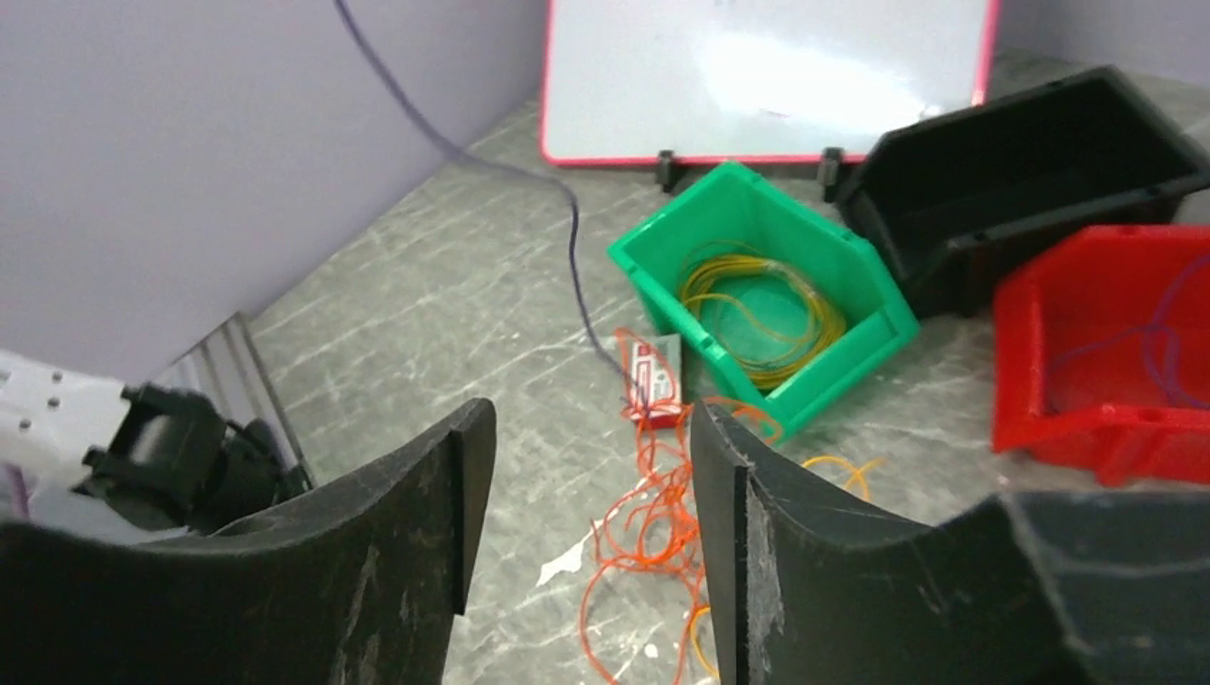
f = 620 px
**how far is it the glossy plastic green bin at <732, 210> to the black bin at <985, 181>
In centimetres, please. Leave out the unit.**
18.8

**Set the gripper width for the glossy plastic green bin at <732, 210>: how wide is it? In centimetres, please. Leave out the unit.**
12.5

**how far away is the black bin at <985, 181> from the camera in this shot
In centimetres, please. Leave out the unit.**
46.0

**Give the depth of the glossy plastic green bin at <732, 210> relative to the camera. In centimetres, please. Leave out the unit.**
48.1

